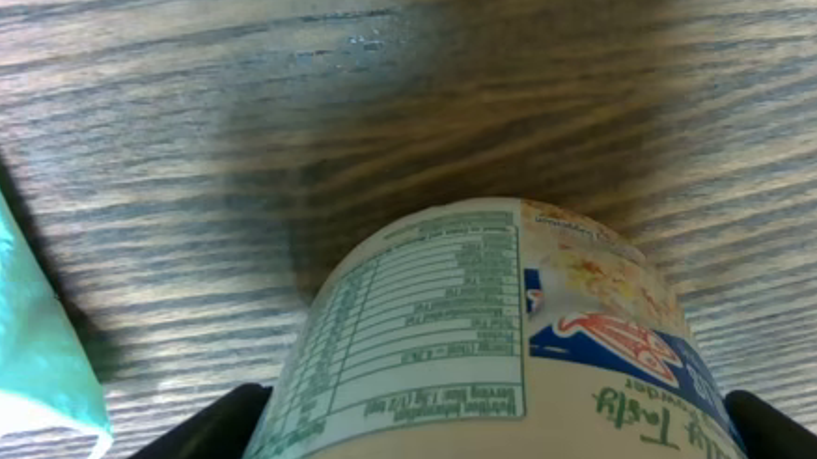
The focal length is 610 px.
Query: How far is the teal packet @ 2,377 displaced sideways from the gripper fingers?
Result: It's 7.7 cm left.
